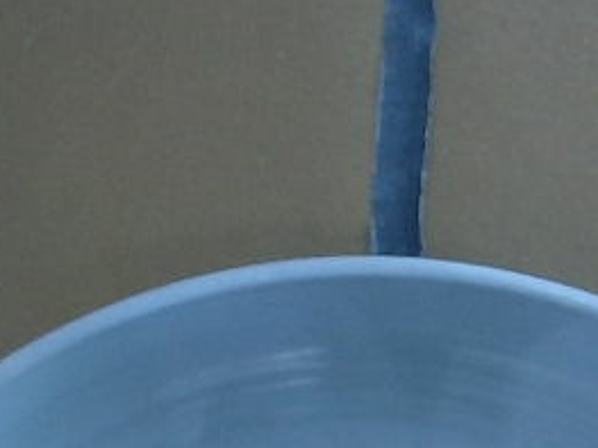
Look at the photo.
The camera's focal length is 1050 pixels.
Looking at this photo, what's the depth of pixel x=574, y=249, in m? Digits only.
0.19
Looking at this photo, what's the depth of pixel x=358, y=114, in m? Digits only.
0.19
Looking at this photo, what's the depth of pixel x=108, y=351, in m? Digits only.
0.16
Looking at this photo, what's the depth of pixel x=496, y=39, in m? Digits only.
0.20
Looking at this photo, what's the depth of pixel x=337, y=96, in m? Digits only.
0.19
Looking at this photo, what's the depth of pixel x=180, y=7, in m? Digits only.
0.19
